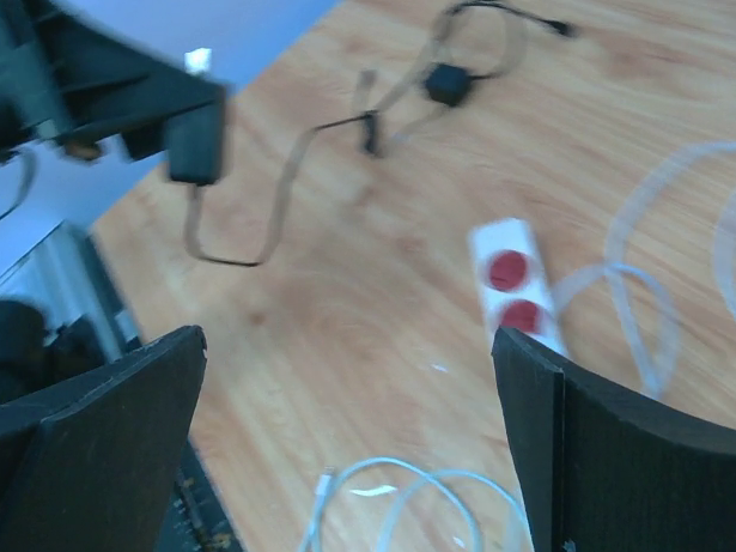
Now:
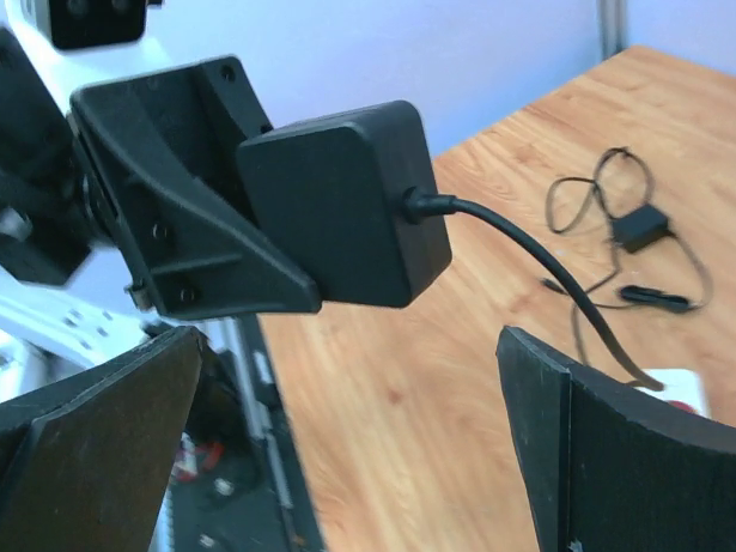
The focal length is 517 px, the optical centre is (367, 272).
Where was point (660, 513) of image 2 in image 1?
on the gripper
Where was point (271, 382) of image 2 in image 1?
[135, 338]
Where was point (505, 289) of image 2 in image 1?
[349, 185]
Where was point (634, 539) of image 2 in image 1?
on the gripper
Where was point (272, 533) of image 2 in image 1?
hidden
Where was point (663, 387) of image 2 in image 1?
[495, 240]
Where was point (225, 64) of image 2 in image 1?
moved
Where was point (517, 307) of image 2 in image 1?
[363, 199]
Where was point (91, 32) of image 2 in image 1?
moved
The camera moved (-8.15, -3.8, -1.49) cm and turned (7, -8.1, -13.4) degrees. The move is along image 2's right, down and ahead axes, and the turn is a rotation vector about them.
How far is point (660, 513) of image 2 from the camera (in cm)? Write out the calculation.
Same point in image 1: it moves with the camera, so can't triangulate
Estimated depth ≈ 6.9 cm
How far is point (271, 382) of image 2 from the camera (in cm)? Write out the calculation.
Same point in image 1: (135, 338)
Lens distortion: small
Without the rotation = (135, 338) rotated by (-7, 8.1, 13.4) degrees = (199, 352)
Parallax in x = 199 − 271 = -72 px
Pixels from centre = 199 − 367 = -168 px
Depth = (focal length × move right − pixels from centre × move ahead) ÷ parallax = (517 × (-8.15) − (-168) × (-1.49)) ÷ (-72) = (-4213.55 − 250.32) ÷ (-72) = -4463.87 ÷ (-72) = 62.0 cm
